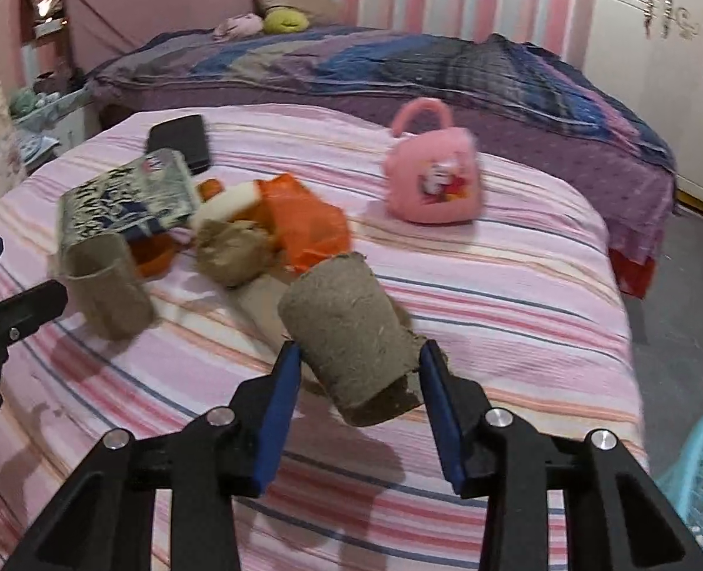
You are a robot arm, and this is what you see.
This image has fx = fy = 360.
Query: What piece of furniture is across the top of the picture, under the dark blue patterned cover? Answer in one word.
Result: Bed
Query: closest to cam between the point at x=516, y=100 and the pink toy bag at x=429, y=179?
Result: The pink toy bag at x=429, y=179, it seems.
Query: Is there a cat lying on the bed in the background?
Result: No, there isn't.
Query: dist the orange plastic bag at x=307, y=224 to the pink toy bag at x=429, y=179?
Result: roughly 9.6 centimetres
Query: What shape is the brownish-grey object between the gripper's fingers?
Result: It is roughly a cylinder, like a short tube or cup.
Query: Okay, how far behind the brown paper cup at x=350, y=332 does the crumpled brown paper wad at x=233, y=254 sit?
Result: I'd say 9.2 centimetres.
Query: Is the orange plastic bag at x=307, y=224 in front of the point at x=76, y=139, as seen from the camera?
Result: yes
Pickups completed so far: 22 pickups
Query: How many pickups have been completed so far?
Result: So far, 22 pickups have been completed.
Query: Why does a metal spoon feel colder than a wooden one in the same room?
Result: Metal conducts heat away from your hand faster than wood does, so it feels colder.
